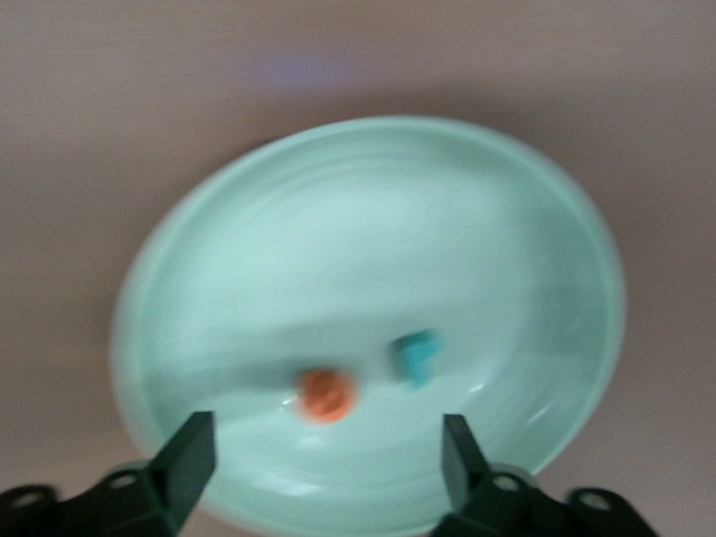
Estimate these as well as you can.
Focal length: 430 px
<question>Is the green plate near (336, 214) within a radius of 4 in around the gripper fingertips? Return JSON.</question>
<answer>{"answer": true}</answer>
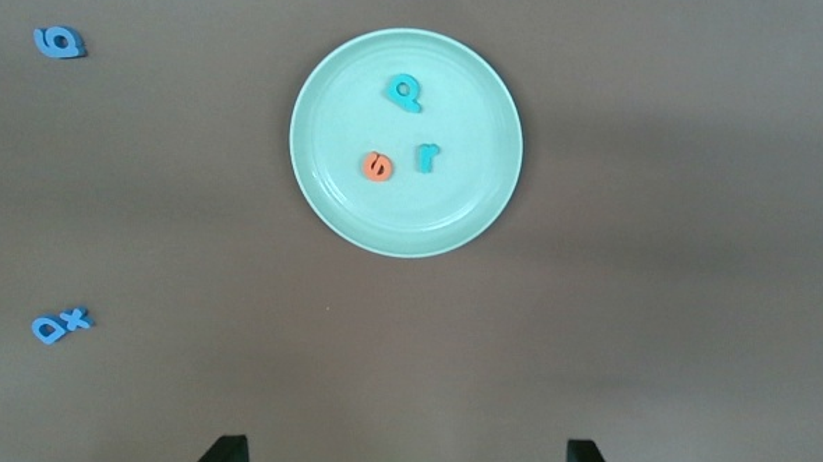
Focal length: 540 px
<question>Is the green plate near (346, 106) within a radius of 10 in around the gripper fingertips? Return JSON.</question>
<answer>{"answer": false}</answer>
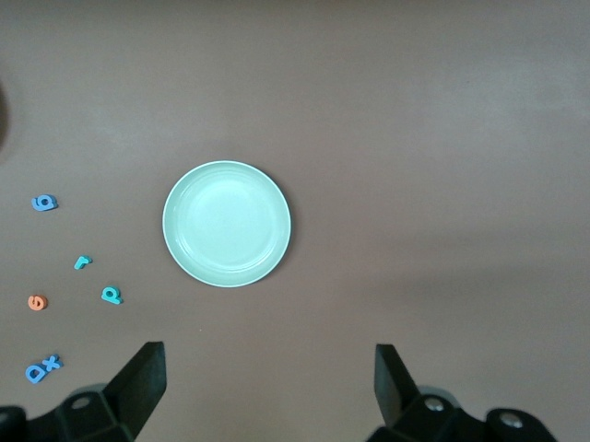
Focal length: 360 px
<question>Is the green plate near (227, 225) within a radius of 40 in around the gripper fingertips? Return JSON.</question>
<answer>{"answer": true}</answer>
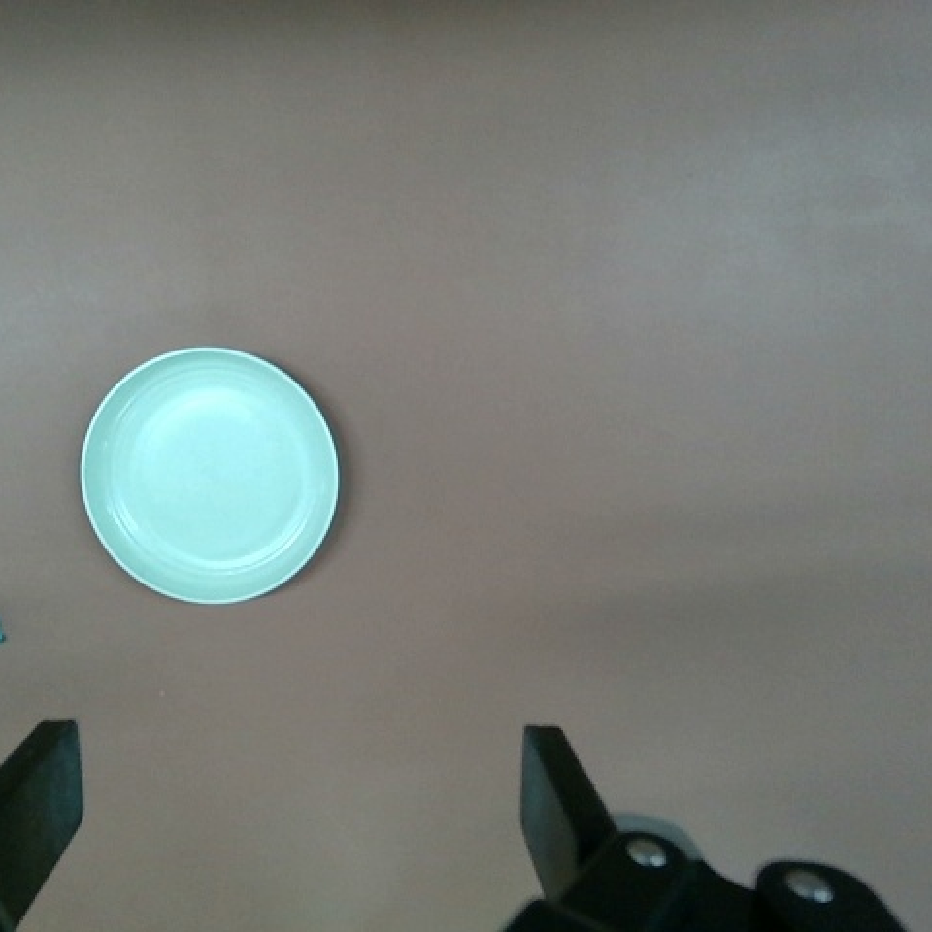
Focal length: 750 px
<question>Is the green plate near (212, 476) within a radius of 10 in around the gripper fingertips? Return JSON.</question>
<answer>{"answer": false}</answer>
